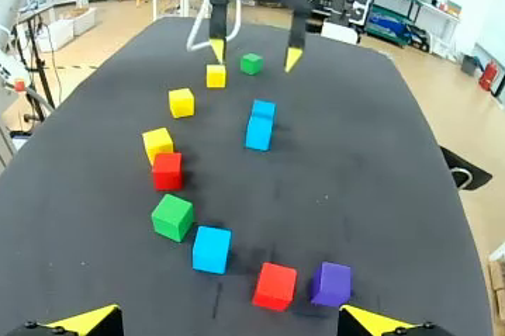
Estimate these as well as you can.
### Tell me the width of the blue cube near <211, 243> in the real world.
2.9 cm.

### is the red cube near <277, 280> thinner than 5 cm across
Yes.

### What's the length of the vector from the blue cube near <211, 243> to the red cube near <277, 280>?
6.5 cm.

